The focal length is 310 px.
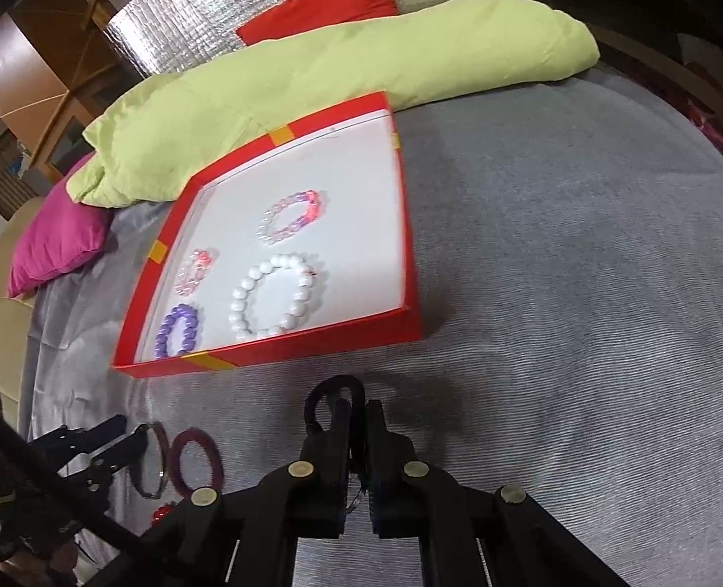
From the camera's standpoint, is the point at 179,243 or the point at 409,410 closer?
the point at 409,410

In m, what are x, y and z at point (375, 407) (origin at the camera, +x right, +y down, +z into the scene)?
(0.005, 0.042, 0.109)

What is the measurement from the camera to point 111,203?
426mm

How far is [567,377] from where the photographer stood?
11.4cm

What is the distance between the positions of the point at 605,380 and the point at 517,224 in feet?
0.340

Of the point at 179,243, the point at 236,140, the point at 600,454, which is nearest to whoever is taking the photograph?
the point at 600,454

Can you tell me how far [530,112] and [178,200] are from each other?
40.0cm

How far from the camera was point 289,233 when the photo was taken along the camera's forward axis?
0.228 m

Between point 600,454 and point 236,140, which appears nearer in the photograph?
point 600,454

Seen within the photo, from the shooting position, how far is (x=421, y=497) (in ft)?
0.216

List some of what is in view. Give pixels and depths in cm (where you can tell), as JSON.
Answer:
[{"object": "black bracelet", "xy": [335, 395]}, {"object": "red tray", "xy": [297, 351], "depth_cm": 16.1}, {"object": "red cushion", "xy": [317, 17]}]

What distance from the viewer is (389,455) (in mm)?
82

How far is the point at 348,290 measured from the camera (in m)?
0.179

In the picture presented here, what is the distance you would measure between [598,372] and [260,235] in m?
0.246

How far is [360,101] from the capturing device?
0.931 ft

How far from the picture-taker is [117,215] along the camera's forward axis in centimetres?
48.8

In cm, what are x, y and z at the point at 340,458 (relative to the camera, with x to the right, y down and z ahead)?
(-0.6, 4.6, 7.9)

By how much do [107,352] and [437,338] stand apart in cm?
37.9
